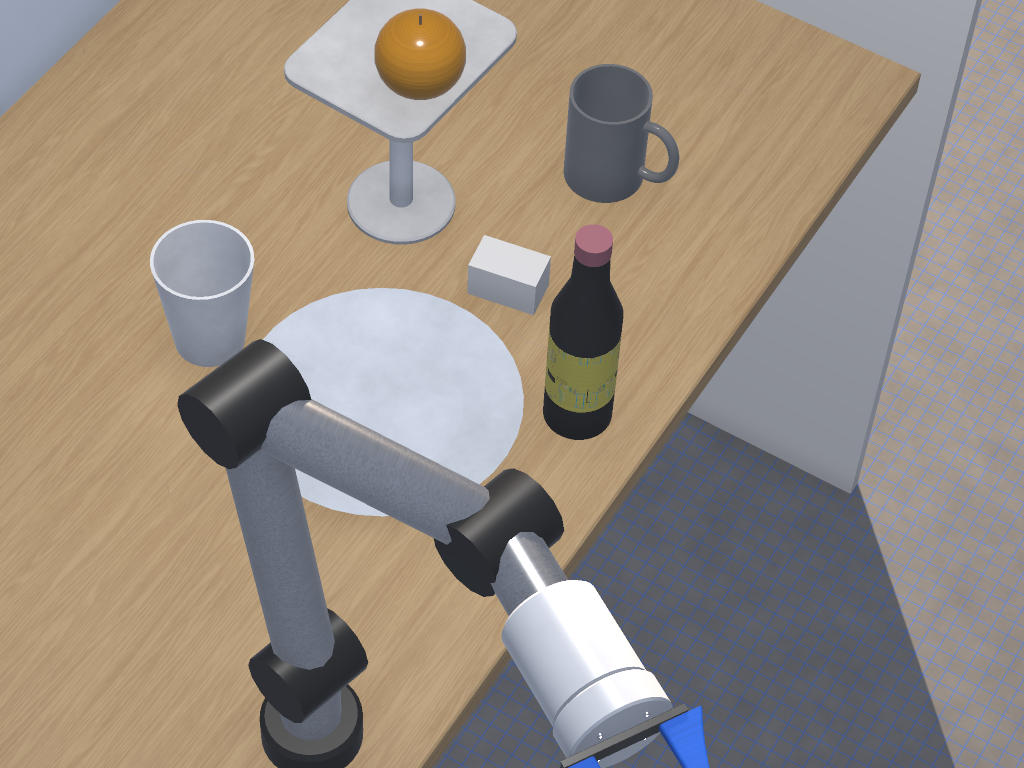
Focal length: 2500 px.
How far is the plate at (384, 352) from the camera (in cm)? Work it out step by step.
True span ≈ 22.5 cm
Edge pixels: (300, 309), (520, 421)
Span in the image = √((520 − 300)² + (421 − 309)²) = 247 px
Distance from the camera = focal length × true span ÷ span in the image = 2500 × 22.5 ÷ 247 = 227.7 cm
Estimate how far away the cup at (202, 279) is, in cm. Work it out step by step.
True span ≈ 12.9 cm
Edge pixels: (202, 220), (202, 366)
Span in the image = 366 − 220 = 146 px
Distance from the camera = focal length × true span ÷ span in the image = 2500 × 12.9 ÷ 146 = 220.9 cm
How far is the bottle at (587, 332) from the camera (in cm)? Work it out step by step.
True span ≈ 5.8 cm
Edge pixels: (549, 328), (620, 336)
Span in the image = √((620 − 549)² + (336 − 328)²) = 71 px
Distance from the camera = focal length × true span ÷ span in the image = 2500 × 5.8 ÷ 71 = 204.2 cm
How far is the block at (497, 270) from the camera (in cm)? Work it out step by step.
True span ≈ 7.2 cm
Edge pixels: (470, 262), (547, 287)
Span in the image = √((547 − 470)² + (287 − 262)²) = 81 px
Distance from the camera = focal length × true span ÷ span in the image = 2500 × 7.2 ÷ 81 = 222.2 cm
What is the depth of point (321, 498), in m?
2.08
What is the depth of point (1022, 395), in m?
3.23
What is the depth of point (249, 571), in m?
2.05
